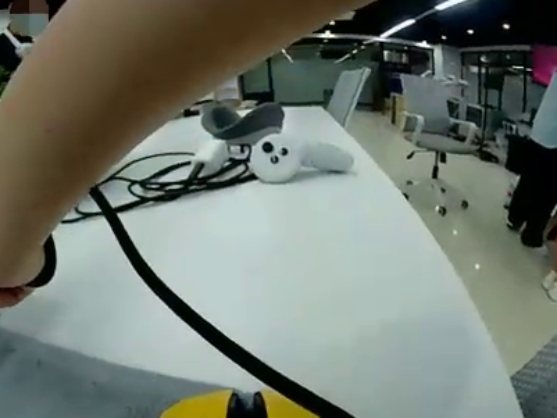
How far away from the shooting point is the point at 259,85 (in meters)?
5.78

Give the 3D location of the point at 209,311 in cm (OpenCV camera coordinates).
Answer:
(-4.2, 6.1, 16.7)

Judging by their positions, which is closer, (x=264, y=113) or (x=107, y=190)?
(x=107, y=190)

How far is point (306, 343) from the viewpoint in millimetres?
142

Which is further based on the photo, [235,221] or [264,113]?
[264,113]

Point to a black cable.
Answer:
(228,345)

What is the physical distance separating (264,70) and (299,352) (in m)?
6.33

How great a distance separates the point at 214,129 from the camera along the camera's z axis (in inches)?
21.58

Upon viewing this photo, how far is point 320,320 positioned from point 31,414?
178 millimetres

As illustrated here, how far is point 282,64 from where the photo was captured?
18.782 feet

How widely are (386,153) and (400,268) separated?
3.67 meters

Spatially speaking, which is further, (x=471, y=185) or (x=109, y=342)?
(x=471, y=185)

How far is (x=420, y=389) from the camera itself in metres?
0.11

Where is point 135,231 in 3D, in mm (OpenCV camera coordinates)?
(-145, 19, 275)

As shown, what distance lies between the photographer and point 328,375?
12.2cm

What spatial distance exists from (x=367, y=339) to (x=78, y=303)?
20.0 cm

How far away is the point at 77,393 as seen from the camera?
0.10 metres

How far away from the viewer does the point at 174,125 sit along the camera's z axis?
113.3 cm

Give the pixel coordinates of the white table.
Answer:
[352, 268]
